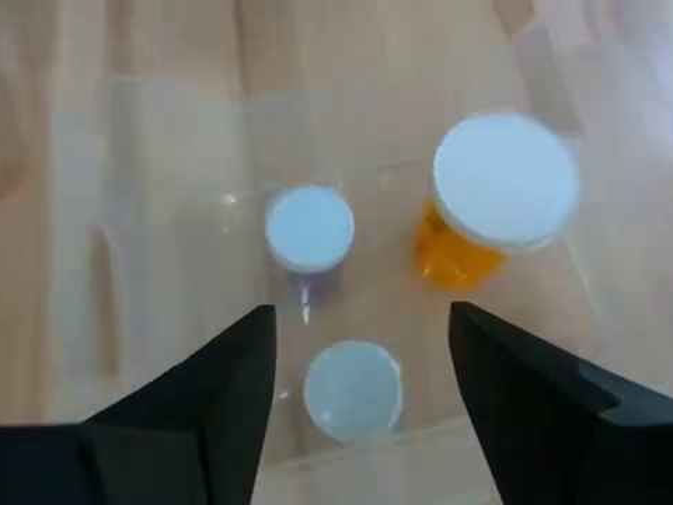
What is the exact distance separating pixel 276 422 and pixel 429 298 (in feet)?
0.264

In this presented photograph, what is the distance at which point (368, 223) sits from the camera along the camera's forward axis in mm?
206

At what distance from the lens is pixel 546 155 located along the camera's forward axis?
0.137 meters

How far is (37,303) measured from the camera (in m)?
0.192

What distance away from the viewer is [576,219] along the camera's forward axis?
0.681 feet

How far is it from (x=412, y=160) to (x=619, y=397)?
0.166 meters

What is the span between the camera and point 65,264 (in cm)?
19.8

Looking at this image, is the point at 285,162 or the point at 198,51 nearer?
the point at 285,162

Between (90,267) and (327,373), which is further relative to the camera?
(90,267)

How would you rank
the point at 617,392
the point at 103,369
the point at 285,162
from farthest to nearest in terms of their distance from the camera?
1. the point at 285,162
2. the point at 103,369
3. the point at 617,392

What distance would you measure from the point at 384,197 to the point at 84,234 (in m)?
0.137

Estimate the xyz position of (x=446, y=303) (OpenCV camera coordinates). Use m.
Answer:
(0.047, 0.022, 0.194)

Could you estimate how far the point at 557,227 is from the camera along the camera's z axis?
12.9cm

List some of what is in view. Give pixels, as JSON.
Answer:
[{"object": "clear plastic bin", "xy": [164, 167]}]

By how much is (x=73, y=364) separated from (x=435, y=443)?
149 millimetres

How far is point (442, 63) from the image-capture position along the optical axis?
23.6 cm

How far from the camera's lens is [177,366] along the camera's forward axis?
0.073 metres

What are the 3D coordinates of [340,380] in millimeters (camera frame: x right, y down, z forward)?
(1, 32, 114)
